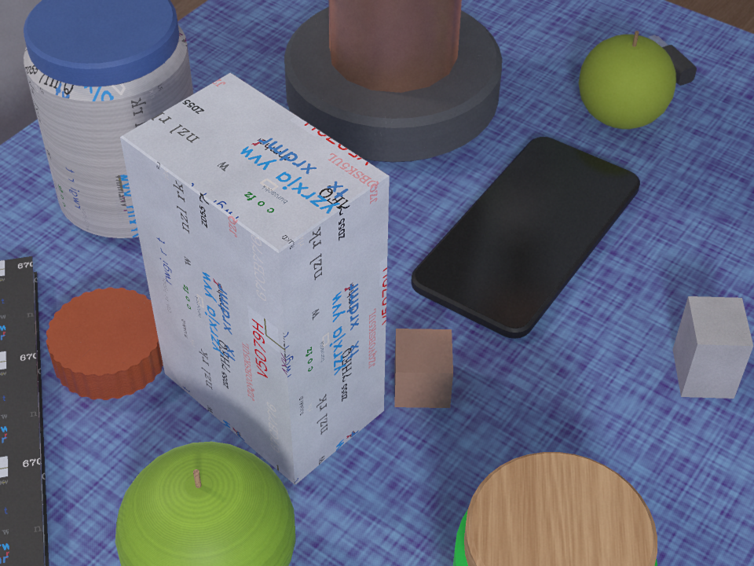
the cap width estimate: 55 millimeters
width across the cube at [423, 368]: 29 millimeters
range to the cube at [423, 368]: 609 millimeters
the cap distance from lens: 629 millimeters
